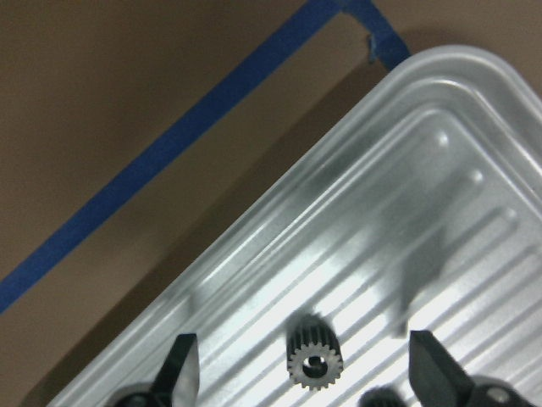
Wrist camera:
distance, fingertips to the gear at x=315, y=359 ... 0.8 centimeters
